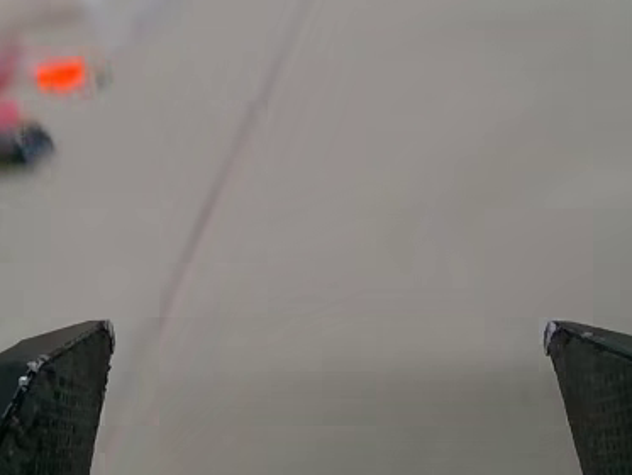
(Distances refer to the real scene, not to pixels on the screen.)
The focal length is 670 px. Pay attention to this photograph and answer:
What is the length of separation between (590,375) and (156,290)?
0.20 metres

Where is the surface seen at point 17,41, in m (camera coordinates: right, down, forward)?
(-0.235, -0.155, 0.523)

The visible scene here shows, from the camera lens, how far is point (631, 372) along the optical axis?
8.0 cm

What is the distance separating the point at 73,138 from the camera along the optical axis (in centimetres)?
37.8

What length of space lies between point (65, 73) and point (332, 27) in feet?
0.60

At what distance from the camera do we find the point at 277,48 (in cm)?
39.9

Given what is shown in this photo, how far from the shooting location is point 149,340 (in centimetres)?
23.8

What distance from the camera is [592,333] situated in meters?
0.09

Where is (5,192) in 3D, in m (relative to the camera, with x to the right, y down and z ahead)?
(-0.164, -0.024, 0.346)

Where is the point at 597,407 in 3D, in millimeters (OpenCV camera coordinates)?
(36, 22, 88)

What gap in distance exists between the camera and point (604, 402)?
0.09 m

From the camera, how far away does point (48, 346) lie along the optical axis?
79 millimetres

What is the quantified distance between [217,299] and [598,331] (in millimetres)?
171

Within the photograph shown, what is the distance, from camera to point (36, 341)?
84mm

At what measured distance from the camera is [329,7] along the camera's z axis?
0.42 meters
